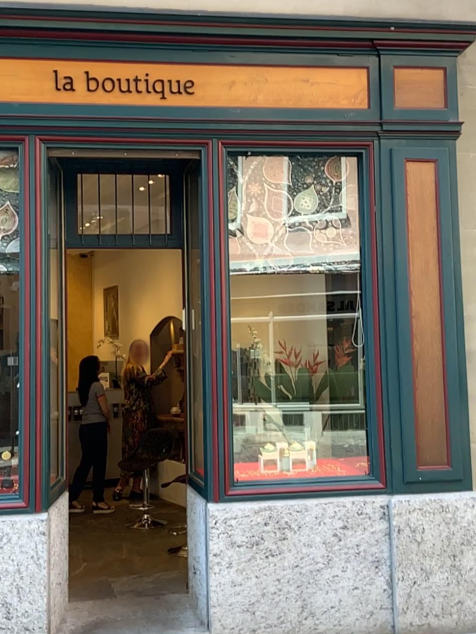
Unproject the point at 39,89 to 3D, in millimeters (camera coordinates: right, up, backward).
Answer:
(-1126, 1295, -4571)

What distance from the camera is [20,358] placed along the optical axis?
451 centimetres

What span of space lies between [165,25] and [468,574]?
3.64 m

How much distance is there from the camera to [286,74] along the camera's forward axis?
4.78 metres

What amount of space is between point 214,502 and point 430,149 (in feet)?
8.07

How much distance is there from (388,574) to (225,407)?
1.33 metres

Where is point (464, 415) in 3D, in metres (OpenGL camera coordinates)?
(1.36, -0.59, -4.87)

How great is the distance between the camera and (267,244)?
4908 mm

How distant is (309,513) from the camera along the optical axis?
4659 millimetres

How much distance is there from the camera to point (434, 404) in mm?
4800

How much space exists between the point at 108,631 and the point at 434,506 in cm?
199

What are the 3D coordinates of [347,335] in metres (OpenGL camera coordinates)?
(0.67, -0.12, -5.00)

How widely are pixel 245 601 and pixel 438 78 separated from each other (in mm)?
3293

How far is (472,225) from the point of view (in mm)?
4959

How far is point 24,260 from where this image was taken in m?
4.52

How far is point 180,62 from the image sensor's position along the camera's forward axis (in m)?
4.67

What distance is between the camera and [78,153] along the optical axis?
4.66 metres

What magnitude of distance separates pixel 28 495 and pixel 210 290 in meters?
1.52
